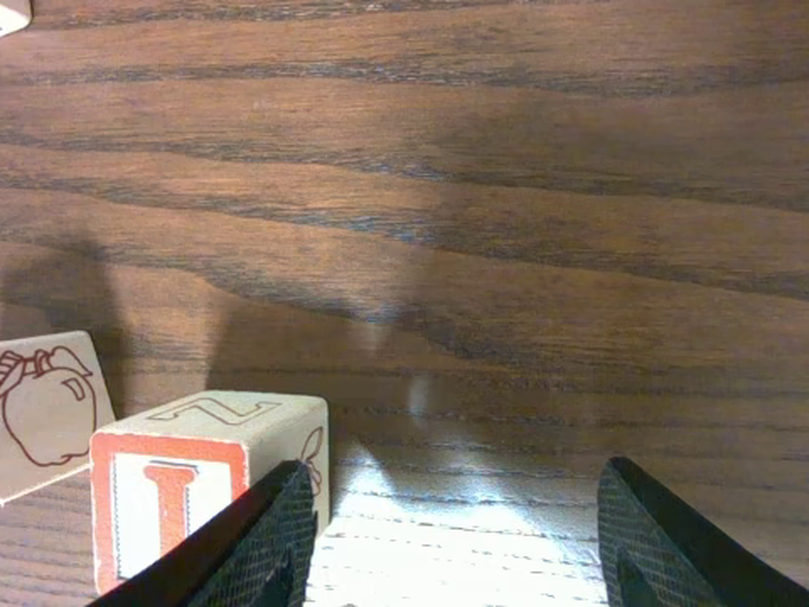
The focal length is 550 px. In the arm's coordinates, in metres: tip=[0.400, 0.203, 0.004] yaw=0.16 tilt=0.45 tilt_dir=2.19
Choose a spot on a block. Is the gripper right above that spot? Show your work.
Block: pixel (10, 395)
Where the gripper would land: (464, 474)
Offset right in the image ≈ -0.083 m
Offset up in the image ≈ 0.017 m
Image right, in the arm's axes = (cos(yaw), sin(yaw)) = (cos(0.16), sin(0.16)) = (0.987, 0.159)
Image up, in the arm's axes = (-sin(yaw), cos(yaw)) = (-0.159, 0.987)
Move = offset right × image right + offset up × image up = -0.083 × (0.987, 0.159) + 0.017 × (-0.159, 0.987) = (-0.085, 0.004) m
Target = tip + move = (0.400, 0.203) + (-0.085, 0.004) = (0.315, 0.207) m
Length of the move = √((-0.085)² + 0.004²) = 0.085 m
Lined up (within 0.02 m)? 0.085 ≥ 0.02, so no
